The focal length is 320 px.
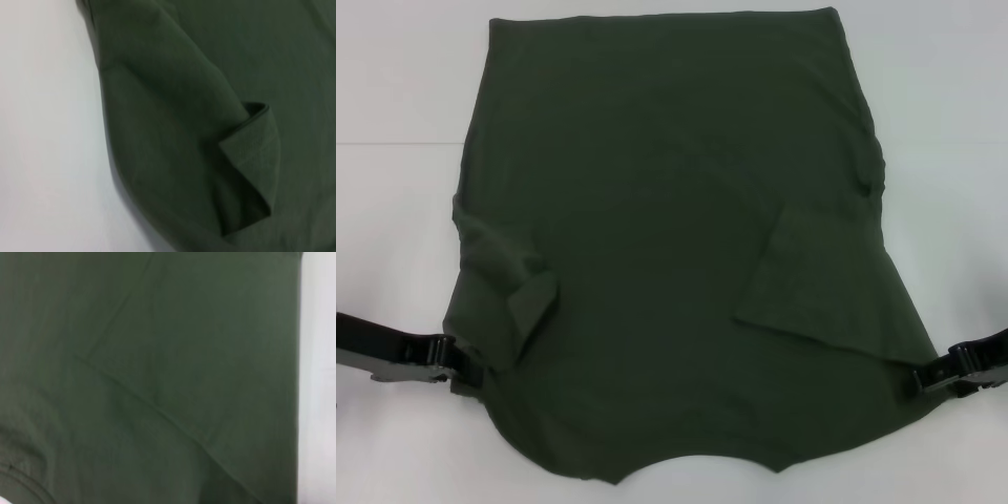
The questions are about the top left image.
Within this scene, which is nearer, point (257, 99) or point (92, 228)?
point (92, 228)

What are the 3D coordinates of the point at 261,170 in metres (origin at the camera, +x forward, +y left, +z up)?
(0.208, -0.063, -0.028)

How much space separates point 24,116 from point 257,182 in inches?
5.67

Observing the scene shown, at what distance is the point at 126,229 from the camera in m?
0.185

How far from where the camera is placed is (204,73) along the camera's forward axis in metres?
0.206

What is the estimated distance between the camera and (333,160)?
0.325 meters

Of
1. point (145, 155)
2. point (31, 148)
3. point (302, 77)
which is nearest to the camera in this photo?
point (31, 148)

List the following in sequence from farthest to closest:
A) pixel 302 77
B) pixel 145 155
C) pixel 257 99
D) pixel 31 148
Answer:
pixel 302 77, pixel 257 99, pixel 145 155, pixel 31 148

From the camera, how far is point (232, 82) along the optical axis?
27.3cm

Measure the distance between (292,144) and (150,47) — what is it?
0.171 meters

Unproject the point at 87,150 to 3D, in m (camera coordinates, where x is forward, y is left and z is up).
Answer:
(0.186, 0.044, -0.013)

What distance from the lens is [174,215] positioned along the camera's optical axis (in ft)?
0.657

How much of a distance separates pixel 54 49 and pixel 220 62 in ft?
0.452

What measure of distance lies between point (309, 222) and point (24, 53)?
0.835ft

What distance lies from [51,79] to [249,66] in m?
0.181

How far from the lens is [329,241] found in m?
0.283

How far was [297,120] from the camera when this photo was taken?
1.019 ft

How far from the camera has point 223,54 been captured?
0.908ft

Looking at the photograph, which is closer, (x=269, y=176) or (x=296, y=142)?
(x=269, y=176)

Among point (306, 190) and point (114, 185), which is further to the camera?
point (306, 190)

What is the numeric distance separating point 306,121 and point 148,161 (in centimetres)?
19.5

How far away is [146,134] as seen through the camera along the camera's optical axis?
0.664ft

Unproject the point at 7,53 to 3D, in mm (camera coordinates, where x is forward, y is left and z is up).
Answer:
(176, 85, 40)
